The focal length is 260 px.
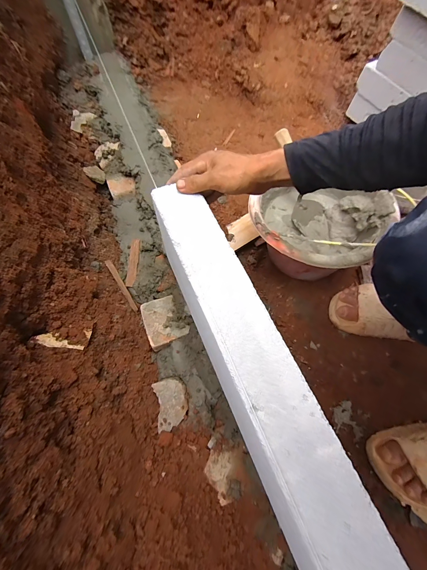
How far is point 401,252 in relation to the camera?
0.865 feet

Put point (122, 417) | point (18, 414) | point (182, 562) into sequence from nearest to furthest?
1. point (18, 414)
2. point (182, 562)
3. point (122, 417)

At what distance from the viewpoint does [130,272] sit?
0.601 m

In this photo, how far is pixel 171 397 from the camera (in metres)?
0.492

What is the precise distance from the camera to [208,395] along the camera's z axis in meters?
0.482

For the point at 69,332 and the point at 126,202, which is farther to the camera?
the point at 126,202

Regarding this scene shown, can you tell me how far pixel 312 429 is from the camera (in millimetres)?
261

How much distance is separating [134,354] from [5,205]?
1.104ft

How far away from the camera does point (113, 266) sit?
0.579m

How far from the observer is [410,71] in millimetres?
733

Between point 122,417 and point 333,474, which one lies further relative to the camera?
point 122,417

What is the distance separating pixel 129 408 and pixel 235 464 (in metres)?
0.211

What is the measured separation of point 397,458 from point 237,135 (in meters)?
0.988

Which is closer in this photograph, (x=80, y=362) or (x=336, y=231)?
(x=80, y=362)

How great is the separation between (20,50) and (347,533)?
1.014m

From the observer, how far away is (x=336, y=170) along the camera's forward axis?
337 millimetres

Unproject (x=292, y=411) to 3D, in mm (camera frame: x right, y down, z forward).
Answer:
(83, 133, 268)

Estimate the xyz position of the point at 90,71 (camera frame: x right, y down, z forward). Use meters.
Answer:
(-0.443, -0.770, 0.920)

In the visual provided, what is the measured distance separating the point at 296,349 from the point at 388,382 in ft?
0.682

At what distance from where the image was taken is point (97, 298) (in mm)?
522

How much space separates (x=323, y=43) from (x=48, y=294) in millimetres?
1332

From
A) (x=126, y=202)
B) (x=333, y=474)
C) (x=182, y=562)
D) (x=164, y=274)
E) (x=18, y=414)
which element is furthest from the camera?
(x=126, y=202)

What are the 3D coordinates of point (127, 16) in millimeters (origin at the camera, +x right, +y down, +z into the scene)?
(-300, -942, 895)
